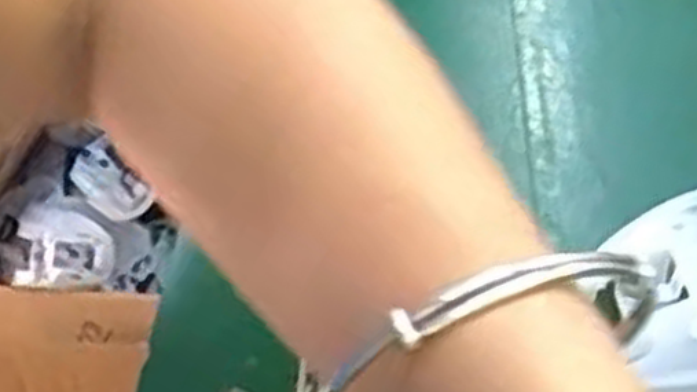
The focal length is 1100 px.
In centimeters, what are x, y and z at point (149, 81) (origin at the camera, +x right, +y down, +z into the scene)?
(-4.4, -2.5, 24.3)

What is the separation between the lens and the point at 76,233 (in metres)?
0.883

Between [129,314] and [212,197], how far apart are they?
65.3 cm

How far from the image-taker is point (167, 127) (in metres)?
0.244

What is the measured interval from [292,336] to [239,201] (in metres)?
0.031

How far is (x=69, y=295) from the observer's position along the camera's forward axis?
0.877 meters

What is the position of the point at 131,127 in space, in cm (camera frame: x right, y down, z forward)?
(-5.1, -1.6, 25.7)

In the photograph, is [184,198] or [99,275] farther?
[99,275]

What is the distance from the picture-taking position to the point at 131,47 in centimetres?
24.6

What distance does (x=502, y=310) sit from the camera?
17.8 centimetres

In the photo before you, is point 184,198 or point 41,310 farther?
point 41,310

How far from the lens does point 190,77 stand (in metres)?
0.238

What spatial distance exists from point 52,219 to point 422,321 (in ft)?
2.464

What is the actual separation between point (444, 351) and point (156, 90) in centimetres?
10.0

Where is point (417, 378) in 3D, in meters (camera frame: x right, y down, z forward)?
(0.011, 0.030, 0.184)

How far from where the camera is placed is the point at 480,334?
0.175m

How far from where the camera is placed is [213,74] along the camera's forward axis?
0.234m

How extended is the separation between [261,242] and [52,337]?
2.219 ft

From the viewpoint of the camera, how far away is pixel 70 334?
0.867 m

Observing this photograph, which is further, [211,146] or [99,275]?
[99,275]
